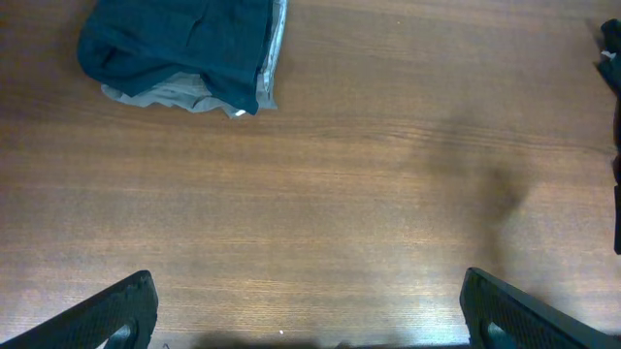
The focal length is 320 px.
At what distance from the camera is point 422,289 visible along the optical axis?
0.47 m

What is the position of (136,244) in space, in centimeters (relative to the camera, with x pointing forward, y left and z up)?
(43.0, 24.2, -9.6)

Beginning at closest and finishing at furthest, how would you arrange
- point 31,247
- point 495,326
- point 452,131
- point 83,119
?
point 495,326 < point 31,247 < point 83,119 < point 452,131

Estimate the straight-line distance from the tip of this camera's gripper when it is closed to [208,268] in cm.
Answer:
38.0

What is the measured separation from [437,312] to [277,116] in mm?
388

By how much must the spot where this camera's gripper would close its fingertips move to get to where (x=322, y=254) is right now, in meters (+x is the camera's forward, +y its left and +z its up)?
(0.367, -0.016, -0.083)

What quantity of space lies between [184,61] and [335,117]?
9.64 inches

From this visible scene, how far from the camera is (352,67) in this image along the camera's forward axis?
56.8 cm

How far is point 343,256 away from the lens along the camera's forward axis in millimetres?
465

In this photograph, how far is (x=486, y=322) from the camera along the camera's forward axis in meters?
0.08

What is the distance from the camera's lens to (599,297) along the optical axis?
1.647ft

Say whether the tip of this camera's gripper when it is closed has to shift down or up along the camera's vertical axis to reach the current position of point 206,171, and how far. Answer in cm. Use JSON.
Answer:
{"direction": "up", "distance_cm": 4.0}

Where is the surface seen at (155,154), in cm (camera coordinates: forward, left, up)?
(47.1, 23.5, 3.1)

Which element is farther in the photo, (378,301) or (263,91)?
(263,91)

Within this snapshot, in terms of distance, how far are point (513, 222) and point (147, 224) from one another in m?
0.57

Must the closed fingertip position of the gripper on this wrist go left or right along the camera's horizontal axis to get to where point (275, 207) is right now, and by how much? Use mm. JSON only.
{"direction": "left", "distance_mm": 54}

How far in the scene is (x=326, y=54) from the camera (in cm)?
56.8

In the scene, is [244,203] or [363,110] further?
[363,110]

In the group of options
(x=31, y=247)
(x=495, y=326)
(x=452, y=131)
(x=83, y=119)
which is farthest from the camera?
(x=452, y=131)

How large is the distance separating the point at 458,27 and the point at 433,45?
0.08m

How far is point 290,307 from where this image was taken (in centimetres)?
43.4

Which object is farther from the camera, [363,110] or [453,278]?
[363,110]

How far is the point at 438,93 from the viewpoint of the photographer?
0.58 meters

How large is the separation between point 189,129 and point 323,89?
23.1 cm

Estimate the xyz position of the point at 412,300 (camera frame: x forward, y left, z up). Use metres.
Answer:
(0.461, -0.148, -0.184)

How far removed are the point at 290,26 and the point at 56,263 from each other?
20.33 inches

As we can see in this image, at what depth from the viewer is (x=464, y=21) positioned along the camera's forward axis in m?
0.64
